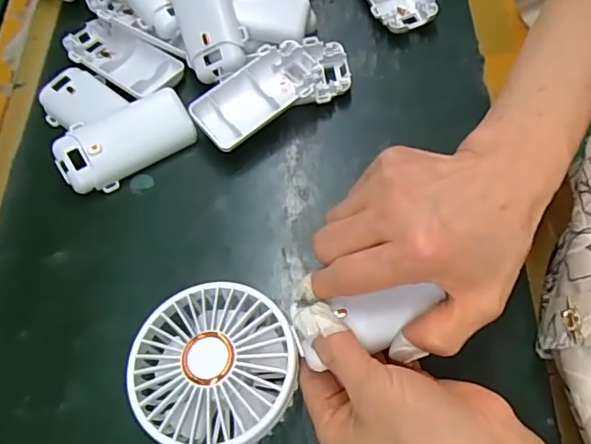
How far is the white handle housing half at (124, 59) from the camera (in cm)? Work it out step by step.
Edge pixels: (75, 33), (172, 86)
Physical size ~ 8.4 cm
Size in the image = sqrt((172 - 75)**2 + (86 - 33)**2) = 111 px
Focal length ~ 500 px
Distance = focal length * physical size / size in the image = 500 * 8.4 / 111 = 37.8 cm
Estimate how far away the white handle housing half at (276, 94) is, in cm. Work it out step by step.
Edge pixels: (197, 125), (345, 51)
Physical size ~ 12.1 cm
Size in the image = sqrt((345 - 197)**2 + (125 - 51)**2) = 165 px
Distance = focal length * physical size / size in the image = 500 * 12.1 / 165 = 36.7 cm
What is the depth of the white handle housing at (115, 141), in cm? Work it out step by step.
Edge pixels: (62, 176), (184, 106)
Physical size ~ 9.9 cm
Size in the image = sqrt((184 - 62)**2 + (176 - 106)**2) = 141 px
Distance = focal length * physical size / size in the image = 500 * 9.9 / 141 = 35.1 cm
